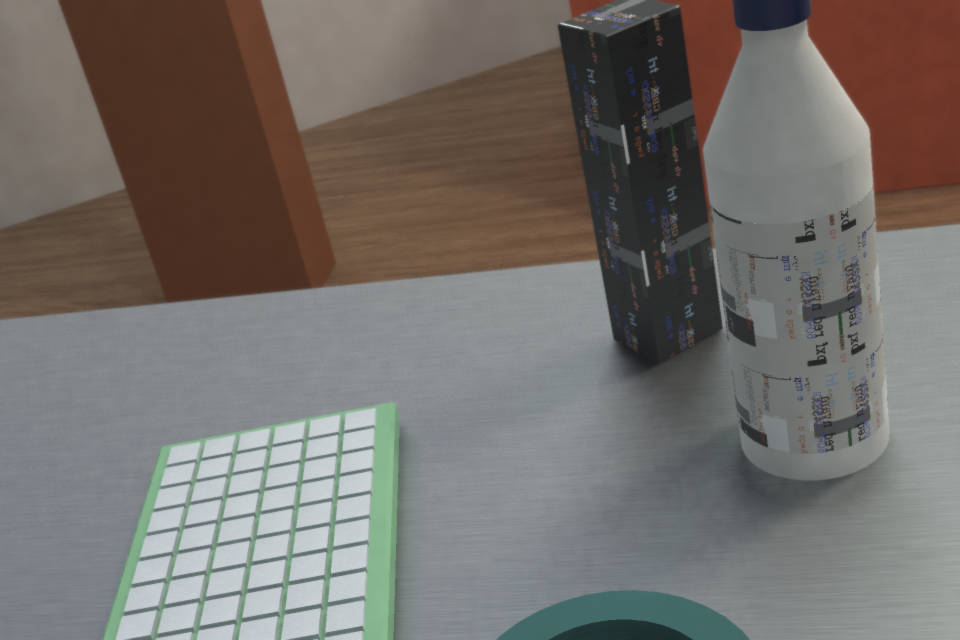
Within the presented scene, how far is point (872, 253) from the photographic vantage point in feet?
1.858

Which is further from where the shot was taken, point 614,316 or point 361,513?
point 614,316

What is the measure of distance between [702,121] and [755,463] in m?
1.866

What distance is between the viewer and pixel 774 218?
21.41 inches

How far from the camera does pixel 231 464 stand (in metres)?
0.689

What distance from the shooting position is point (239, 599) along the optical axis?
0.588m

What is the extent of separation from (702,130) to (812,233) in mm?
1927

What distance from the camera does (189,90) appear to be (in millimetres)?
2329

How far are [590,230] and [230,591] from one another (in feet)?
6.541

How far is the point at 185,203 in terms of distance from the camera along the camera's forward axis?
244.8 cm

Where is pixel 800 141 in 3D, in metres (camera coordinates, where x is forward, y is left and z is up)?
(0.531, -0.127, 0.071)

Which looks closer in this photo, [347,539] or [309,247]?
[347,539]

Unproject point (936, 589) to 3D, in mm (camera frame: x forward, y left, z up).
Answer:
(531, -181, -107)

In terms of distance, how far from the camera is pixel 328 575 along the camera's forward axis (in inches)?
23.40

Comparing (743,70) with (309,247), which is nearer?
(743,70)

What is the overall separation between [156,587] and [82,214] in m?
2.699

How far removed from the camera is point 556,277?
0.826m
